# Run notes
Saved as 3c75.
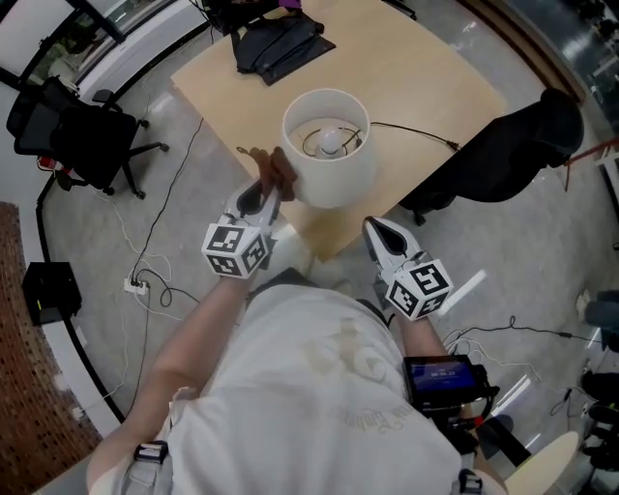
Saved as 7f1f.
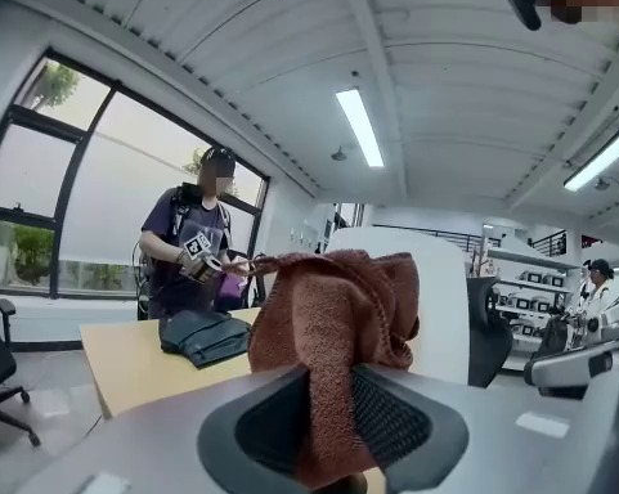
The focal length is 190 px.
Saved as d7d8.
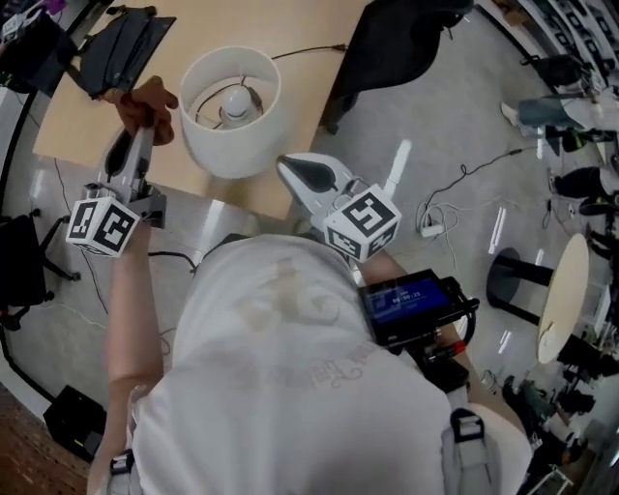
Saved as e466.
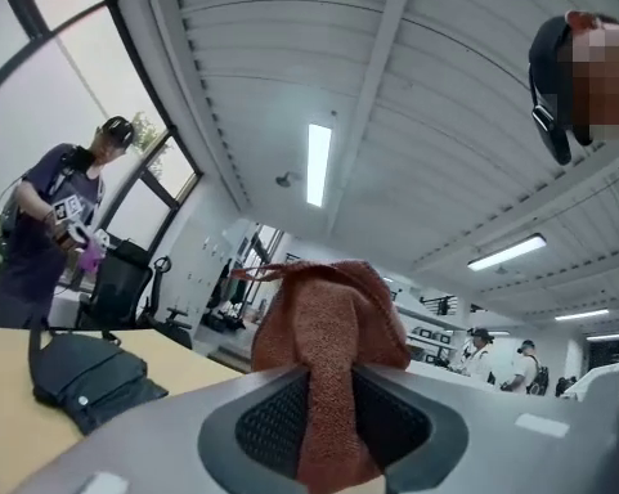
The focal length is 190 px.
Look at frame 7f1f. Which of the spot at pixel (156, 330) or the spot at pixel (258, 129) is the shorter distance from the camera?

Of the spot at pixel (258, 129) and the spot at pixel (156, 330), the one nearer the lens is the spot at pixel (156, 330).

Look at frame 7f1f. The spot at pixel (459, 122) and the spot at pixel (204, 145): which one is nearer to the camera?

Looking at the spot at pixel (459, 122) and the spot at pixel (204, 145), the camera sits closer to the spot at pixel (459, 122).

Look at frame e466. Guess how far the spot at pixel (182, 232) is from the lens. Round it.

The estimated depth of the spot at pixel (182, 232) from the camera is 2.5m.

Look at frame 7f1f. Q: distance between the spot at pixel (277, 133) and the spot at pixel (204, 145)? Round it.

The Euclidean distance from the spot at pixel (277, 133) to the spot at pixel (204, 145) measures 1.0m.

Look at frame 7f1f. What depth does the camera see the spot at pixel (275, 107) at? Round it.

Relative to the camera, the spot at pixel (275, 107) sits at a depth of 2.1m.

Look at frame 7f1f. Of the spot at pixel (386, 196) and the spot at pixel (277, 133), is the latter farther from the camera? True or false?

false

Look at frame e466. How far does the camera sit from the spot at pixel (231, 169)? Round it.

From the lens, the spot at pixel (231, 169) is about 3.0m away.

